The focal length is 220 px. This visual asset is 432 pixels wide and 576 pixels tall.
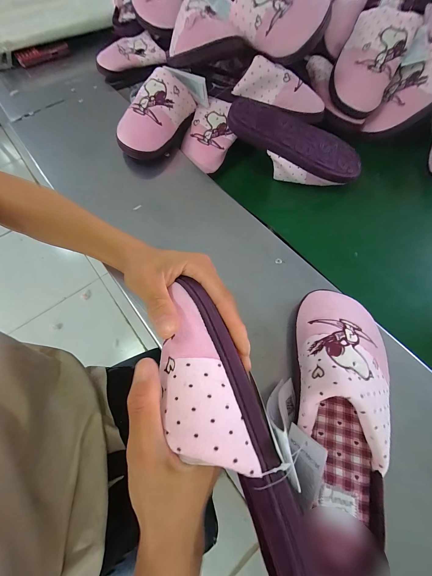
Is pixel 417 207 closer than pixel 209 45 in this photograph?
No

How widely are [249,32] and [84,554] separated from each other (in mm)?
785

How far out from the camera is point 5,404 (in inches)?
10.15

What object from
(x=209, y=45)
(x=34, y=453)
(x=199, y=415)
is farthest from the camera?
(x=209, y=45)

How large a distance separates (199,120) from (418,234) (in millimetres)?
498

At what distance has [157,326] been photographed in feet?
0.558

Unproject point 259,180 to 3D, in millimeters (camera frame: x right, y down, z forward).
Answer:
(91, -225, 470)

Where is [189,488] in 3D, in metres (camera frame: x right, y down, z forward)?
(-0.018, 0.132, 0.148)

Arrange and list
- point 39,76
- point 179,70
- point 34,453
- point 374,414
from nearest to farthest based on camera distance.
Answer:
1. point 374,414
2. point 34,453
3. point 179,70
4. point 39,76

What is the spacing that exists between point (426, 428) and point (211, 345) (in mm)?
275

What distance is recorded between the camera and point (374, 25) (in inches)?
15.29

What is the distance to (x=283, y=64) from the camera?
1.234 ft

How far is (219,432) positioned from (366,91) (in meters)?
0.578

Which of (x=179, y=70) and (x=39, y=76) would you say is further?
(x=39, y=76)

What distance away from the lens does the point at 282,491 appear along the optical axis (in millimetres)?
148

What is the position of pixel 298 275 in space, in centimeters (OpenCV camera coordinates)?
(12.0, -1.9, 32.5)

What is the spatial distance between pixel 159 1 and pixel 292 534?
0.884 metres

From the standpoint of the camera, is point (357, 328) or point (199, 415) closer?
point (199, 415)

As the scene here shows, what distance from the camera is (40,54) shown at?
0.569 metres

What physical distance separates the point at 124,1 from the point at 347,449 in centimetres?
98.6

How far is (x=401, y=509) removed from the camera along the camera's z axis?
0.743ft

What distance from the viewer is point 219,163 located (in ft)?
1.456

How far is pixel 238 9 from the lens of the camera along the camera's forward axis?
36.8 cm
